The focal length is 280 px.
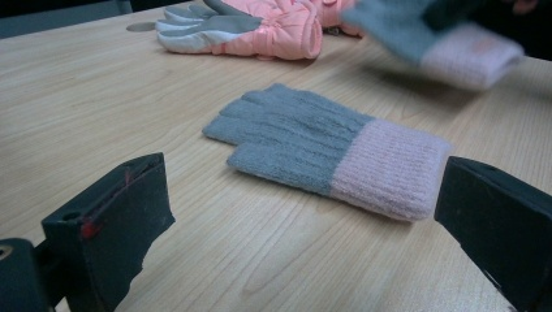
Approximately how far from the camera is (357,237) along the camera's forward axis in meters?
0.147

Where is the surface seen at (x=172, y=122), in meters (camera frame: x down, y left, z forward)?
(-0.027, 0.083, 0.225)

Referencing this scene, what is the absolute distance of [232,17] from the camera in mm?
322

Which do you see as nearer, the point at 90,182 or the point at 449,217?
the point at 449,217

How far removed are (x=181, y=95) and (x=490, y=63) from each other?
0.836ft

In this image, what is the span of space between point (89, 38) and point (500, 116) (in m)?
0.482

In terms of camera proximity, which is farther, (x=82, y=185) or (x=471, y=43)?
(x=471, y=43)

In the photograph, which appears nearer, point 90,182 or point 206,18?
point 90,182

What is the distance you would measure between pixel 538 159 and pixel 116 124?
313 millimetres

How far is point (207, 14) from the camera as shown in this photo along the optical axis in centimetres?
35.2

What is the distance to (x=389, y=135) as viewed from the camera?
18.4 cm

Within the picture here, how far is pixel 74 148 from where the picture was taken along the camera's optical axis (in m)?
0.199

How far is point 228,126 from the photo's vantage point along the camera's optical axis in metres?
0.208

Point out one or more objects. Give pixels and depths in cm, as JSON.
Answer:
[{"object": "matching glove", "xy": [326, 147], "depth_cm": 18.4}, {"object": "grabbed glove", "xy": [430, 39], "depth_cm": 24.0}]

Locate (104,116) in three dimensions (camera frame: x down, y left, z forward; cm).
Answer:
(-3.3, 14.1, 23.1)

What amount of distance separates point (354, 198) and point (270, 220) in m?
0.048

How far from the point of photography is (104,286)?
0.207 ft

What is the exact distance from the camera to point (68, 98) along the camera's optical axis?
25.4 cm
